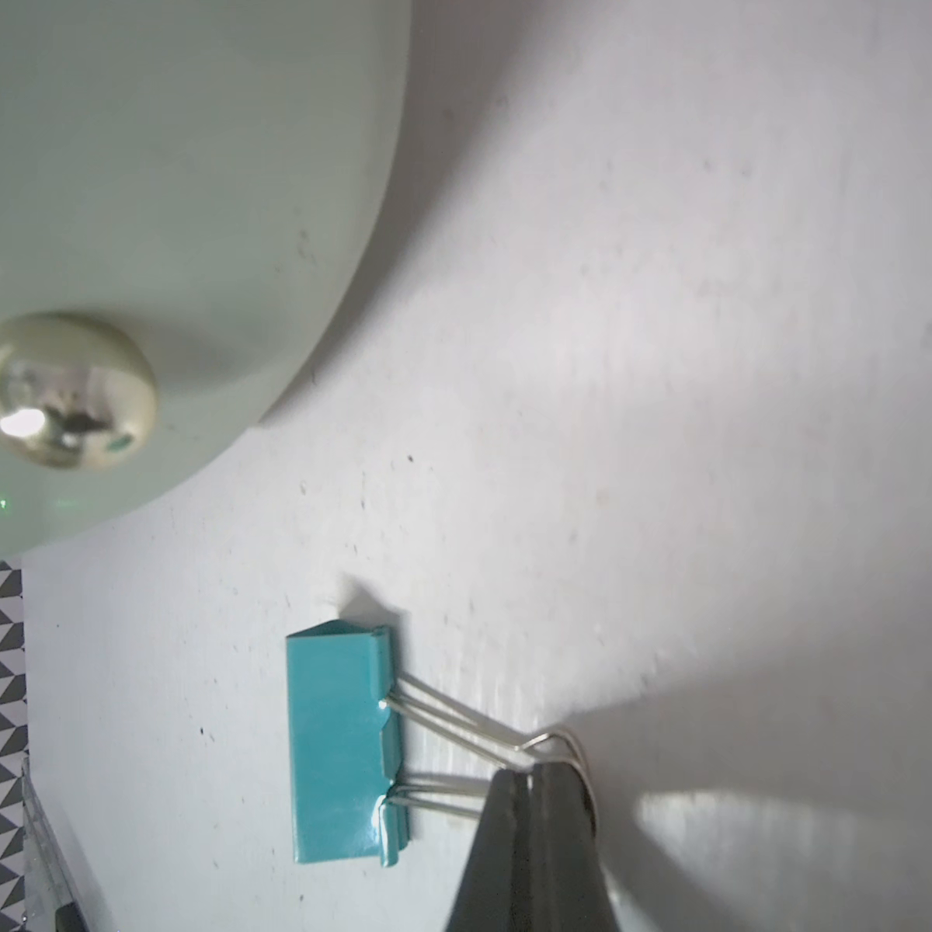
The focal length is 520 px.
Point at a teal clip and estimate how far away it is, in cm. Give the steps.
Position in the image: (343, 723)
Edge pixels: (289, 746), (400, 741)
Span in pixels = √((400 - 289)² + (746 - 741)²) = 111 px
Actual span ≈ 2.4 cm
Distance from the camera = focal length × actual span / span in pixels = 520 × 2.4 / 111 = 11.2 cm
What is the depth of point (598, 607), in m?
0.08
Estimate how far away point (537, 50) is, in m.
0.08
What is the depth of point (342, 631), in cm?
11.3
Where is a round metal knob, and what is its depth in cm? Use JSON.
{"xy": [68, 396], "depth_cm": 6.5}
